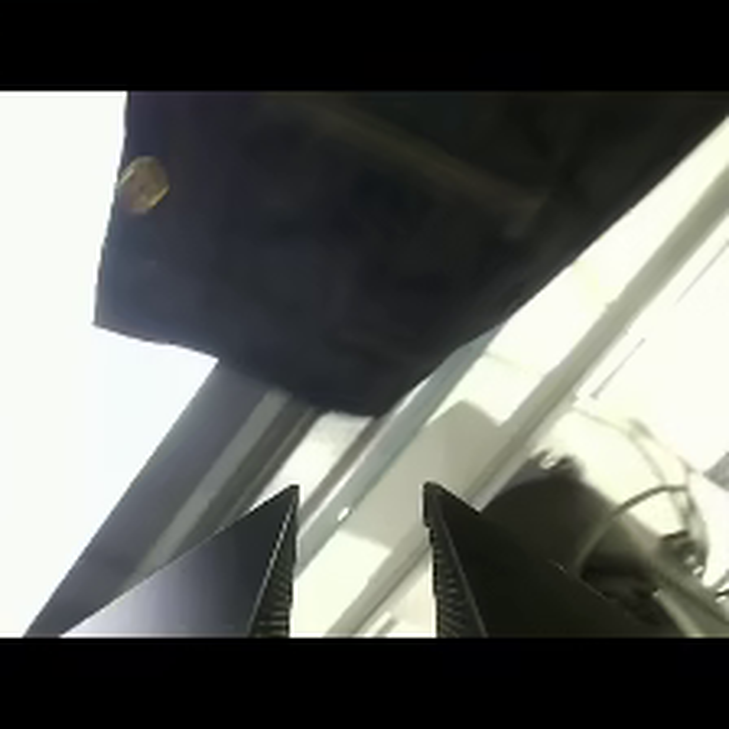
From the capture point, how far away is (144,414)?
1.415ft

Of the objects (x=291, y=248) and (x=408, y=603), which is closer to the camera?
(x=291, y=248)

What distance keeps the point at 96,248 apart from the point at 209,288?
0.201 ft

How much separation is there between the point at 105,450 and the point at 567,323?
0.867 ft

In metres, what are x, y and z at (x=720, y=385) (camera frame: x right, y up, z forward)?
(0.215, -0.005, 0.442)

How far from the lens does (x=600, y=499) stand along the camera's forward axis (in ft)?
1.483

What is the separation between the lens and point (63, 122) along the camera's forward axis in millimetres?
356

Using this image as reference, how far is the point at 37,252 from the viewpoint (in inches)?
15.11

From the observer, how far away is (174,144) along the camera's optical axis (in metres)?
0.337

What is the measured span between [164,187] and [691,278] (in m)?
0.273

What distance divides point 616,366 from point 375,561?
0.610 feet

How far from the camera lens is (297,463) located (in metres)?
0.451

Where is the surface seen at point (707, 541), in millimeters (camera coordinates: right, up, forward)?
(230, -103, 488)

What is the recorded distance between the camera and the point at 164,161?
0.341m

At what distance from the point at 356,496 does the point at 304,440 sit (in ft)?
0.162

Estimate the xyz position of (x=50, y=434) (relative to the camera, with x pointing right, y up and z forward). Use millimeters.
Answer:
(-160, -32, 432)

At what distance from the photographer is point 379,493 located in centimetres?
46.3

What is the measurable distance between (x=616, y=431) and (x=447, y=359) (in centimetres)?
11.2

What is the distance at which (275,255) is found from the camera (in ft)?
1.204
